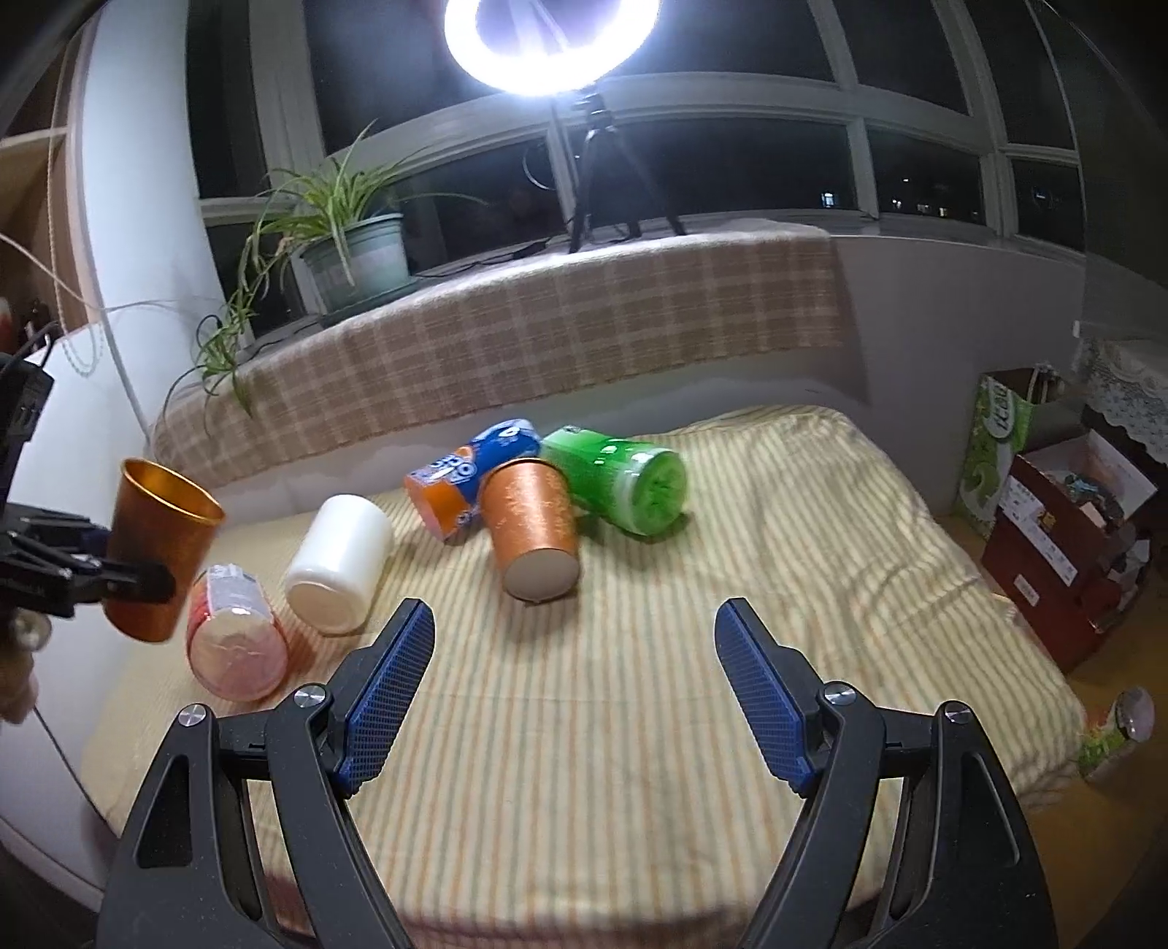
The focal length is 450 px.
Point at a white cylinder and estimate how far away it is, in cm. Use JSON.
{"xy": [334, 571], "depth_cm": 27.8}
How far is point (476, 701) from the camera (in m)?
0.237
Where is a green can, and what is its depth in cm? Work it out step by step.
Pixel: (630, 482)
Endpoints: (602, 517), (622, 438)
Apparent span = √((622 − 602)² + (517 − 438)²) = 81 px
Real span ≈ 5.9 cm
Depth = focal length × real span / apparent span = 450 × 5.9 / 81 = 32.8 cm
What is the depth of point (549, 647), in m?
0.263
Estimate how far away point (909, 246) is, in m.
0.356
